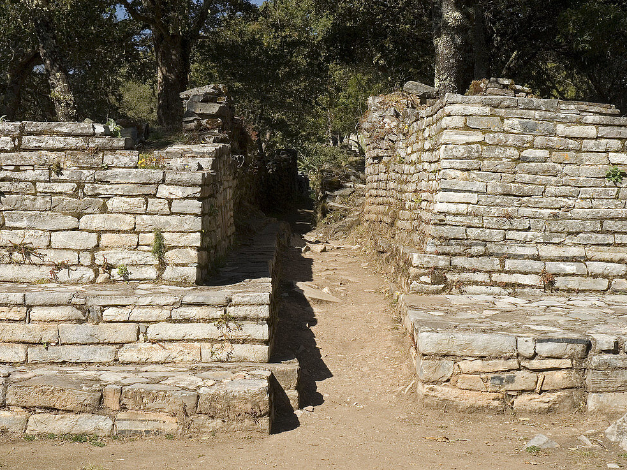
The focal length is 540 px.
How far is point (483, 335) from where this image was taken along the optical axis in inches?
189

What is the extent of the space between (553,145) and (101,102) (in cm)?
1572

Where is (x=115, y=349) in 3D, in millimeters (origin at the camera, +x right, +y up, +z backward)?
(-1772, -1023, -4813)

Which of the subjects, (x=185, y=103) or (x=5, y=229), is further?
(x=185, y=103)

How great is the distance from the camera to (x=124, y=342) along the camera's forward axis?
4821 mm

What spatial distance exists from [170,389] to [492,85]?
6.45 metres

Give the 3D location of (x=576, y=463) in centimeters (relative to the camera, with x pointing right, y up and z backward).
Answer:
(196, -171, -401)

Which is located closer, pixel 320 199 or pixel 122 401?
pixel 122 401

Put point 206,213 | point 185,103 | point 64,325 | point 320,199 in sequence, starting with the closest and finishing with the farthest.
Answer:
point 64,325
point 206,213
point 185,103
point 320,199

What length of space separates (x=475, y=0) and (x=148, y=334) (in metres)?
13.1

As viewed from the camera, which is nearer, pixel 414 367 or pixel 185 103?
pixel 414 367

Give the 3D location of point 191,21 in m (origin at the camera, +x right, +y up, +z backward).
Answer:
(-3.34, 5.86, -14.74)

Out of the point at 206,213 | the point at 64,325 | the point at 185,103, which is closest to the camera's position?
the point at 64,325

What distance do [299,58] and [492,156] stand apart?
16555 mm

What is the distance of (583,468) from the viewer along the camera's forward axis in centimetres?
394

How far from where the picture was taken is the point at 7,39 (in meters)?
14.5

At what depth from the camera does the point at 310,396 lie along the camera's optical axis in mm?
5246

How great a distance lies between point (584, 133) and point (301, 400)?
4.57m

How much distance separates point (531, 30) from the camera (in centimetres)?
1569

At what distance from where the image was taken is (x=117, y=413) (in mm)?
4337

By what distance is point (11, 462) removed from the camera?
386cm

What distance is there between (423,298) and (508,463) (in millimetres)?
2350

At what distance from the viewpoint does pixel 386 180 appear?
10722 mm
